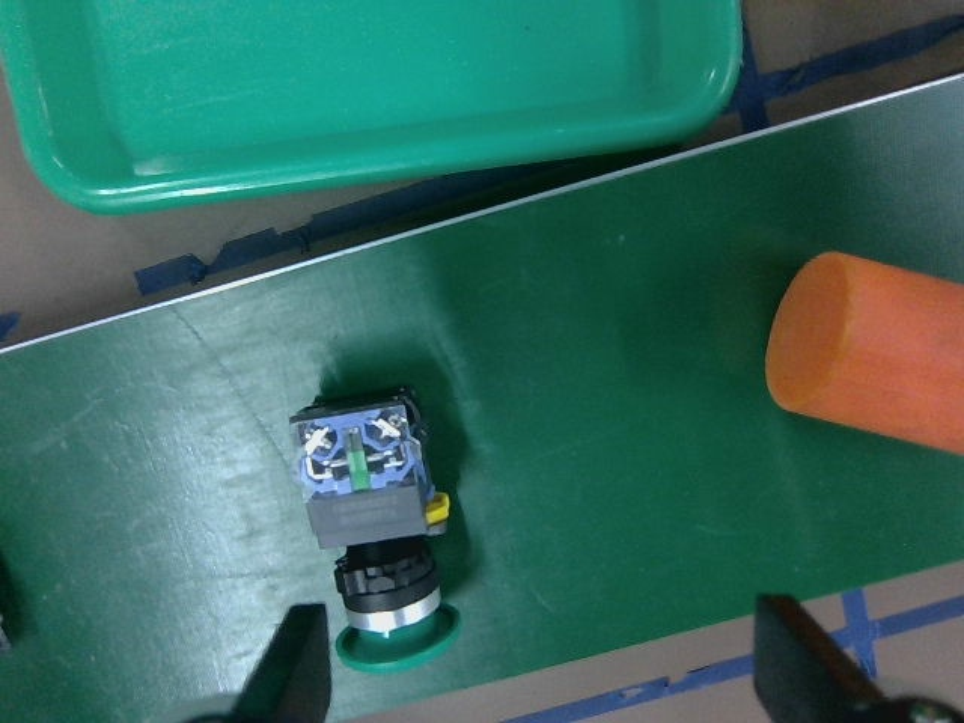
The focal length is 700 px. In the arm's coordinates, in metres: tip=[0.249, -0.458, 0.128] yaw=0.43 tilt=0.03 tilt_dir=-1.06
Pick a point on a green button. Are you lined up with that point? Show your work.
Green button: pixel (369, 520)
Where the gripper would land: (522, 514)
Gap right in the image ≈ -0.045 m
Gap up in the image ≈ 0.007 m
Image right, in the arm's axes = (cos(yaw), sin(yaw)) = (cos(0.43), sin(0.43)) = (0.909, 0.417)
Image up, in the arm's axes = (-sin(yaw), cos(yaw)) = (-0.417, 0.909)
Move = gap right · image right + gap up · image up = -0.045 · (0.909, 0.417) + 0.007 · (-0.417, 0.909) = (-0.044, -0.012) m
Target = tip + move = (0.249, -0.458) + (-0.044, -0.012) = (0.205, -0.470) m
Distance to move = √((-0.044)² + (-0.012)²) = 0.046 m
Lined up (within 0.02 m)? 0.046 ≥ 0.02, so no
